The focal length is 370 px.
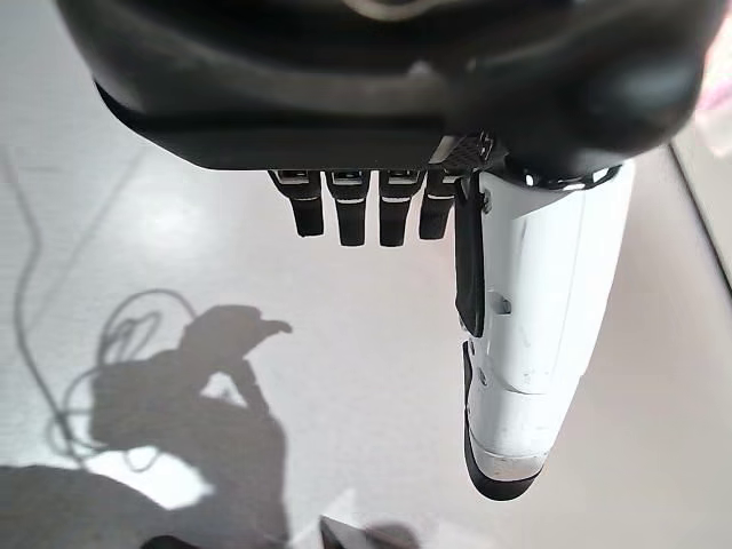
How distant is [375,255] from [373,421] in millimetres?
258

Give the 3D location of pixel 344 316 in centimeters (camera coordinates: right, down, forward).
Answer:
(-4.7, 7.2, 57.6)

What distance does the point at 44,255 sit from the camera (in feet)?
1.508

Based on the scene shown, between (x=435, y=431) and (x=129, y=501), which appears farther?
(x=435, y=431)

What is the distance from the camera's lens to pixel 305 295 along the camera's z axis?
22.26 inches

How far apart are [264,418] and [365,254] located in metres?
0.286

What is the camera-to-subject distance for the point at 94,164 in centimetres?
51.8

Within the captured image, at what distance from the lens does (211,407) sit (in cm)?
47.5

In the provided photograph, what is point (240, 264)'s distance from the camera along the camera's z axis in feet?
1.792

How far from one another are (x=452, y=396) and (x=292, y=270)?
32.3cm

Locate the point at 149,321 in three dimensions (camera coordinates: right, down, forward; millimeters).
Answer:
(-289, 67, 480)

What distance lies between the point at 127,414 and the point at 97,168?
334 millimetres

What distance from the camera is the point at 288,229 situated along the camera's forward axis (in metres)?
0.589

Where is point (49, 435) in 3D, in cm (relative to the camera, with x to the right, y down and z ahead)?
(-35.7, 18.1, 40.8)

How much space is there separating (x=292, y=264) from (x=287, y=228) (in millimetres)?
61

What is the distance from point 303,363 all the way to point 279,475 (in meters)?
0.142

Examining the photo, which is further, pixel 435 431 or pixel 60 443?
pixel 435 431

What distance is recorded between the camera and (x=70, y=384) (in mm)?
429

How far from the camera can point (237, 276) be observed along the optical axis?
0.539 m

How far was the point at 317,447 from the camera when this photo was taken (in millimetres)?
506
